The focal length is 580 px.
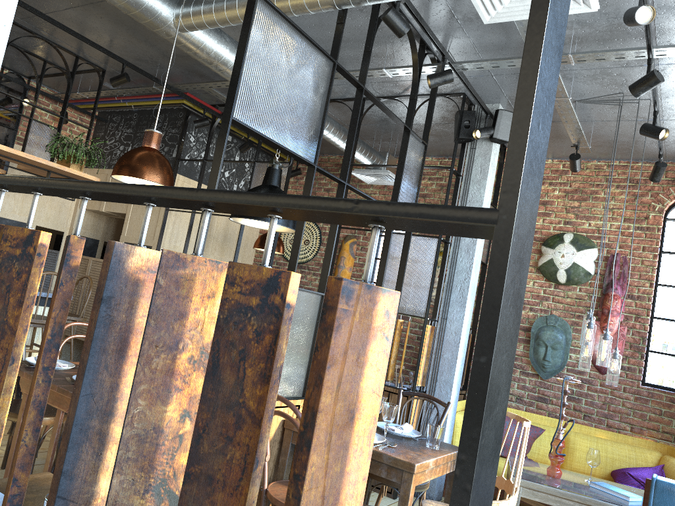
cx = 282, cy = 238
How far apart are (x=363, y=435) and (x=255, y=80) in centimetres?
245

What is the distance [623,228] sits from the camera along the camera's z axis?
18.2 ft

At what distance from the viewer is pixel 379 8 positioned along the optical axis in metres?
3.52

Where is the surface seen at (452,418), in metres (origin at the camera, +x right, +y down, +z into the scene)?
(1.40, 1.48, 4.75)

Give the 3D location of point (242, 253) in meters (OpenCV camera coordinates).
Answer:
(-0.54, 0.21, 7.80)

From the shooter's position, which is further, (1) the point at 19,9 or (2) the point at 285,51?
(1) the point at 19,9

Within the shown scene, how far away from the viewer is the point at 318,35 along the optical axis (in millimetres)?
4346

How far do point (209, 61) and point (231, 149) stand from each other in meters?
3.30

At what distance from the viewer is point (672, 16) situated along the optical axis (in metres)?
3.26

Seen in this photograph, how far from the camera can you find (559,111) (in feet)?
14.8

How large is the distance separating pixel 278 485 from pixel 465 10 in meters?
2.97

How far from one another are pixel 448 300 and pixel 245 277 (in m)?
4.63

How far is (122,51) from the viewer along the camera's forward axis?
545cm

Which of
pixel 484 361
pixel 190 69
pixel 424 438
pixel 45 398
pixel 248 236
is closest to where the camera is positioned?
pixel 484 361

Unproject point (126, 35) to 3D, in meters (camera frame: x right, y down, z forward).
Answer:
(-1.35, -1.76, 5.04)

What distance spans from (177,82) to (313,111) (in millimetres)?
3292

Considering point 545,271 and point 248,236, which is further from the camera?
point 248,236

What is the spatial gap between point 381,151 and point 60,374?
4.89m

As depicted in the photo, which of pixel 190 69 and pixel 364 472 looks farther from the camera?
pixel 190 69

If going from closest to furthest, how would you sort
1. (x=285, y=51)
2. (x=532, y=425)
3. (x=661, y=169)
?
(x=285, y=51) → (x=661, y=169) → (x=532, y=425)

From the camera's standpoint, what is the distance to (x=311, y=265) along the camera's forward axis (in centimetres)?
746

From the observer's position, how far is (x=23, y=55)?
610 centimetres

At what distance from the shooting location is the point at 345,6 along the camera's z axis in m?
3.08
